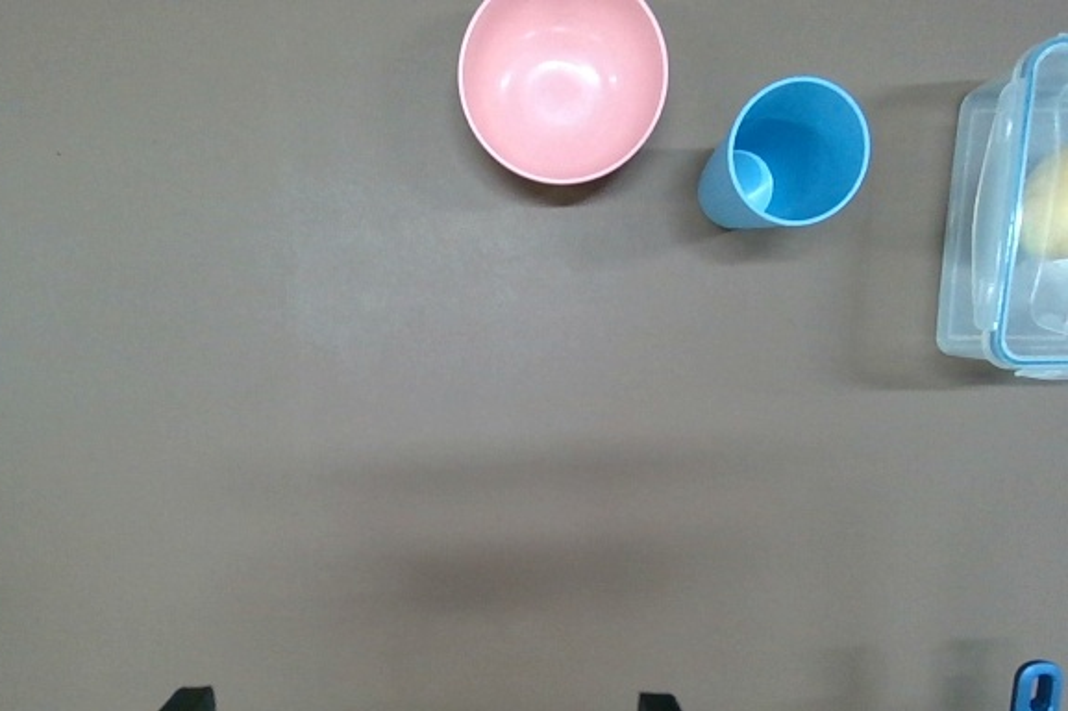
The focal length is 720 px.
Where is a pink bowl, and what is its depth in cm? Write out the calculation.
Position in the image: (563, 84)
Endpoints: (459, 92), (667, 92)
Size in the image = 667 - 459 = 208 px
Real size ≈ 13.5 cm
Depth = focal length * real size / size in the image = 720 * 13.5 / 208 = 46.7 cm
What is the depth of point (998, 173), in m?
0.473
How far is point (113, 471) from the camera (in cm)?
54.8
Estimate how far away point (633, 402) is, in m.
0.542
